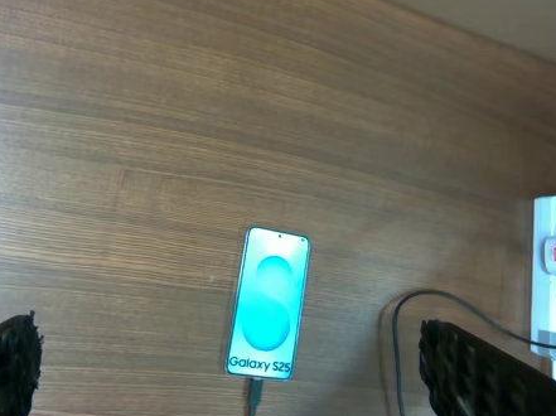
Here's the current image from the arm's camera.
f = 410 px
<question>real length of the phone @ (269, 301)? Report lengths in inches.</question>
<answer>5.7 in</answer>
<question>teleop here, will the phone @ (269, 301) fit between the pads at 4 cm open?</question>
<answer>no</answer>
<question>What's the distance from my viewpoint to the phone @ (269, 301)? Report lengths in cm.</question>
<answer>41.5 cm</answer>
